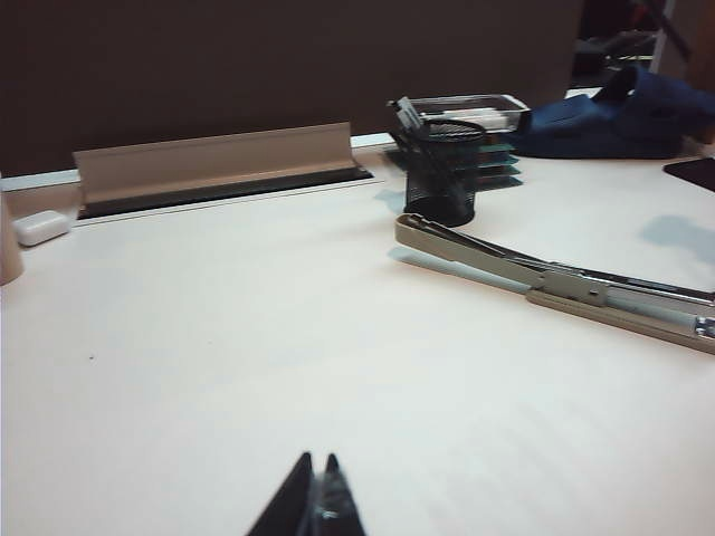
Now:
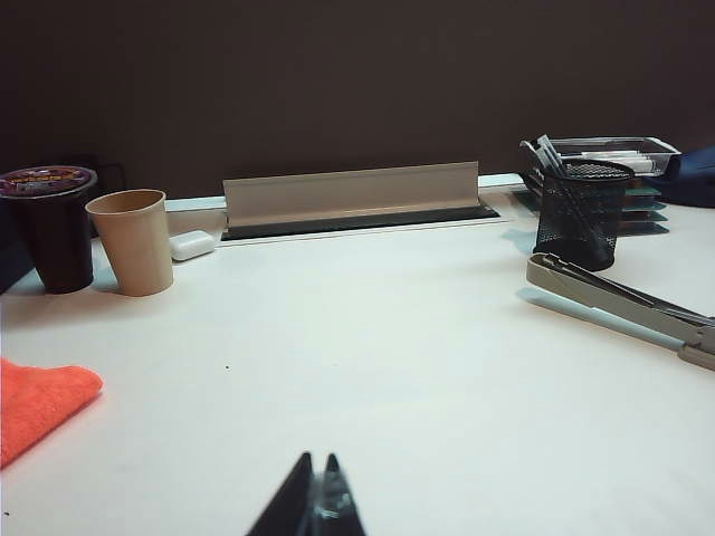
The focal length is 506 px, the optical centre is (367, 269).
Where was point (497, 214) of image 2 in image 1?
[371, 175]
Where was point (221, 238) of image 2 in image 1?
[78, 216]
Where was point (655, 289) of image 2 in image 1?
[508, 239]
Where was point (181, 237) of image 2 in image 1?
[29, 219]
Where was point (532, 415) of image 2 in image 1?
[400, 369]
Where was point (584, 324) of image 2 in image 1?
[448, 277]
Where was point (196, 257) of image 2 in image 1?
[48, 240]
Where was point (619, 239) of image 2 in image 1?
[478, 194]
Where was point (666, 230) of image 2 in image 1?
[520, 182]
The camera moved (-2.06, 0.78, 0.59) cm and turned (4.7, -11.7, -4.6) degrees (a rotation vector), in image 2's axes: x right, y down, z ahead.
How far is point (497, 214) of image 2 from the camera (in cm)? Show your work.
Same point in image 1: (371, 175)
Lens distortion: small
With the camera's turn undone = (371, 175) rotated by (-4.7, 11.7, 4.6) degrees = (481, 221)
Parallax in x = 481 - 497 = -16 px
Pixels from centre = 481 - 367 = 114 px
Depth = (focal length × move right - pixels from centre × move ahead) / parallax = (506 × (-2.06) - 114 × 0.59) / (-16) = (-1042.36 - 67.26) / (-16) = -1109.62 / (-16) = 69.4 cm
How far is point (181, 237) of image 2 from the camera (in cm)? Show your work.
Same point in image 1: (29, 219)
Lens distortion: small
With the camera's turn undone = (29, 219) rotated by (-4.7, 11.7, 4.6) degrees = (166, 244)
Parallax in x = 166 - 181 = -15 px
Pixels from centre = 166 - 367 = -201 px
Depth = (focal length × move right - pixels from centre × move ahead) / parallax = (506 × (-2.06) - (-201) × 0.59) / (-15) = (-1042.36 - (-118.59)) / (-15) = -923.77 / (-15) = 61.6 cm
